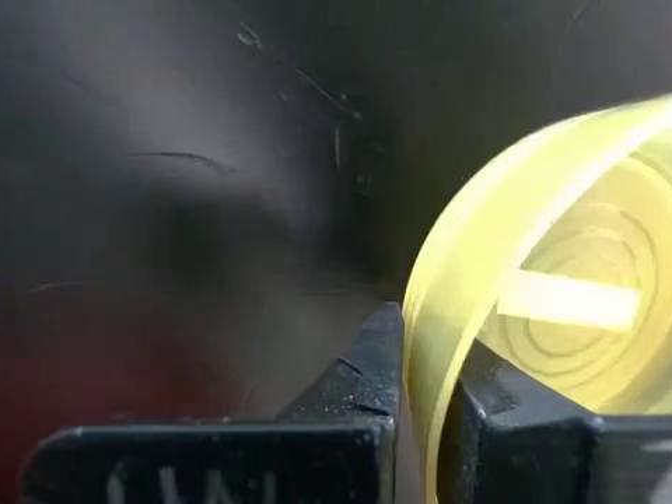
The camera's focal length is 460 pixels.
measured depth of the small yellow-green bowl seen at (626, 282) - 5 inches
distance from the point at (30, 305) to the small yellow-green bowl seen at (626, 282) - 7 inches
viewer distance to the point at (296, 48) - 5 inches
3D dist the point at (296, 48) to the point at (10, 367) - 5 inches
the point at (30, 305) distance from viewpoint - 5 inches
the point at (160, 139) range from camera - 5 inches
depth to the point at (497, 167) - 4 inches
